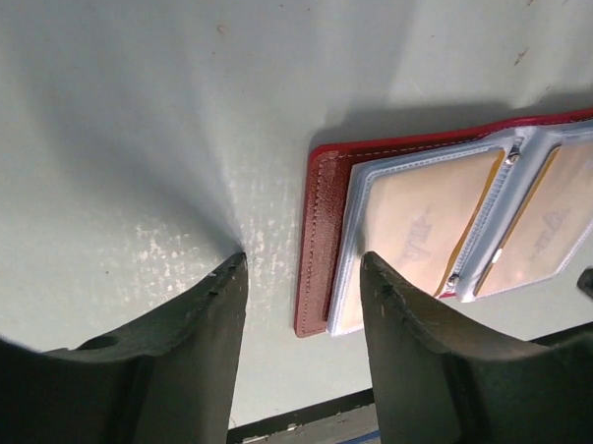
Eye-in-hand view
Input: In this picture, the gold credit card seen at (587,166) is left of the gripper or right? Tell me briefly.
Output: Right, as far as I can tell.
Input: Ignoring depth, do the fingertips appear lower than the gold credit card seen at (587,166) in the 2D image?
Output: Yes.
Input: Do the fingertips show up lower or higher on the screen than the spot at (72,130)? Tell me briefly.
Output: In the photo, the fingertips appear lower than the spot at (72,130).
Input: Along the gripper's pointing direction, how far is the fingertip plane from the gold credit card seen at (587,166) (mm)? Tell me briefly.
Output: Looks like 38 mm.
